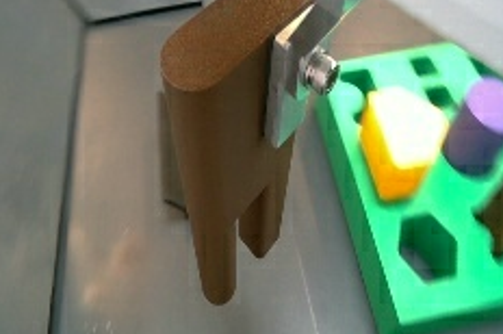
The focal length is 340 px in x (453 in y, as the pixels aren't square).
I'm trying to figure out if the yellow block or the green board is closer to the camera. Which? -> The yellow block is closer.
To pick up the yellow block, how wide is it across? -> 0.068 m
